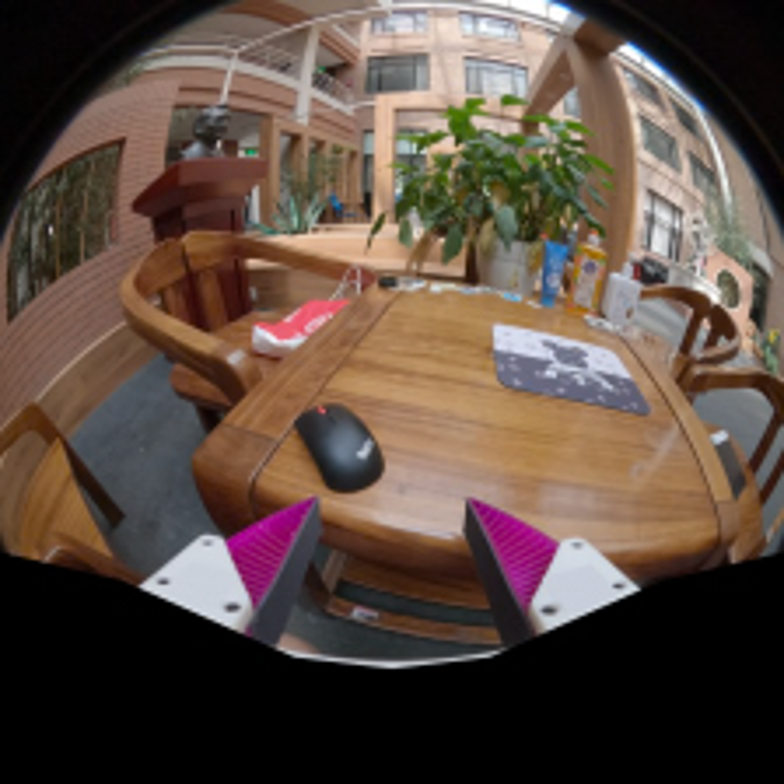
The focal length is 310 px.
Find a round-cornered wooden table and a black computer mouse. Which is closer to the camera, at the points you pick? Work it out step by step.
Round-cornered wooden table: at (474, 393), depth ≈ 35.3 cm
Black computer mouse: at (341, 446), depth ≈ 24.5 cm
Depths: 24.5 < 35.3
Answer: black computer mouse
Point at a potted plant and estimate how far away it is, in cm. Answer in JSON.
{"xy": [484, 183], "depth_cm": 86.2}
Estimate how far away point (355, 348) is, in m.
0.435
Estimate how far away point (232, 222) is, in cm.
133.5
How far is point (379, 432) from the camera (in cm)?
29.5
